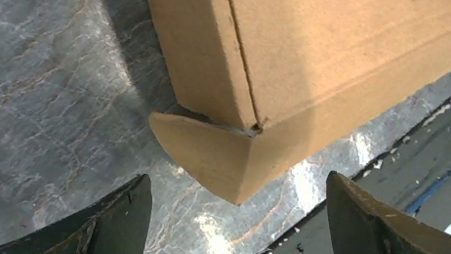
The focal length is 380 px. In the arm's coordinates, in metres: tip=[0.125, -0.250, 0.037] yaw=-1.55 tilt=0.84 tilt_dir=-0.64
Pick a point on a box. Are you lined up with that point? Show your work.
Box: at (306, 15)
Spot straight below the gripper: (237, 185)
Offset right in the picture ≈ 0.011 m
Offset up in the picture ≈ 0.063 m
Picture right, in the arm's axes = (cos(yaw), sin(yaw)) = (cos(-1.55), sin(-1.55)) = (0.021, -1.000)
Picture up, in the arm's axes = (-sin(yaw), cos(yaw)) = (1.000, 0.021)
Move = offset right × picture right + offset up × picture up = 0.011 × (0.021, -1.000) + 0.063 × (1.000, 0.021) = (0.063, -0.010) m
Target = tip + move = (0.125, -0.250) + (0.063, -0.010) = (0.188, -0.260) m
Length of the move = √(0.063² + (-0.010)²) = 0.064 m
Lined up (within 0.02 m)? 0.064 ≥ 0.02, so no
